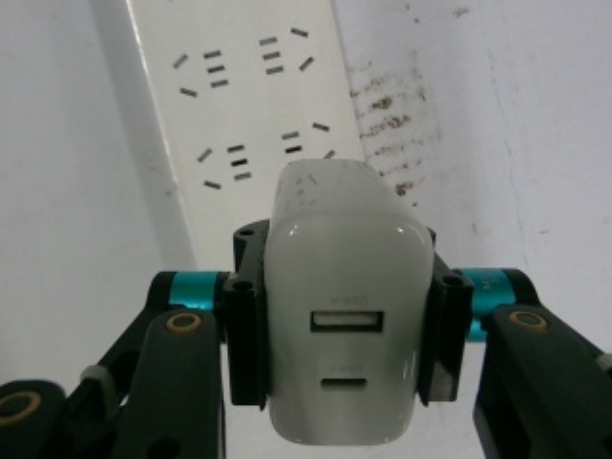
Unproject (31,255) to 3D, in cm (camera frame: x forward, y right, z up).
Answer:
(21.3, -14.6, -1.4)

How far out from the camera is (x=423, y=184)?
0.223 meters

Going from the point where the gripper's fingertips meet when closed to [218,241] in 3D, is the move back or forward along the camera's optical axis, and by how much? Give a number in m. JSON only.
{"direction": "forward", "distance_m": 0.077}

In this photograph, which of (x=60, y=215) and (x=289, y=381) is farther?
(x=60, y=215)

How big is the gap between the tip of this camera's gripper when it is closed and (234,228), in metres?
0.085

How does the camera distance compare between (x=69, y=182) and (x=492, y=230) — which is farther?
(x=492, y=230)

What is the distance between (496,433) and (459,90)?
187mm

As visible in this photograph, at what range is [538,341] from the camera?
68 mm

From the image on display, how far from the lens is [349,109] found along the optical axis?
7.34 inches

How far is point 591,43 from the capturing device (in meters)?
0.221

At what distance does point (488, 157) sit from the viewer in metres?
0.224

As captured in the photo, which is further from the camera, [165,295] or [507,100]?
[507,100]

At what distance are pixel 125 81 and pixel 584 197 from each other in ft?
0.820

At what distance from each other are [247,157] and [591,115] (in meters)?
0.184

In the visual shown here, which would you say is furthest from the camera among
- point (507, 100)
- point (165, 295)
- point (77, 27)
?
point (507, 100)

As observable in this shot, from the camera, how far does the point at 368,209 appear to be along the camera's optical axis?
7.6 cm

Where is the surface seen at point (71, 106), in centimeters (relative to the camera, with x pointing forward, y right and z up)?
(20.4, -11.9, 6.3)

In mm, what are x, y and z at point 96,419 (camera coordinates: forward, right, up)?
(62, -32, -29)

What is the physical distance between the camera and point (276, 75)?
182 mm

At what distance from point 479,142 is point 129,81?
18.3 cm

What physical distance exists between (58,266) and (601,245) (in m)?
0.296

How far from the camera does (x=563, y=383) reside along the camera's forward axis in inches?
2.30

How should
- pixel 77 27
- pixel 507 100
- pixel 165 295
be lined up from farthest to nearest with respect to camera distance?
pixel 507 100 > pixel 77 27 > pixel 165 295

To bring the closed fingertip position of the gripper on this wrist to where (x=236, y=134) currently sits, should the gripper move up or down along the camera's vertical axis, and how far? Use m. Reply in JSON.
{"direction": "up", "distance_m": 0.049}

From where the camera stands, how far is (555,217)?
23.1cm

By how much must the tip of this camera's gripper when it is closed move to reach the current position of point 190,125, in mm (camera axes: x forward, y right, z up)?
(69, -55, 53)

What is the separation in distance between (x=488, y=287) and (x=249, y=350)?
5.0 cm
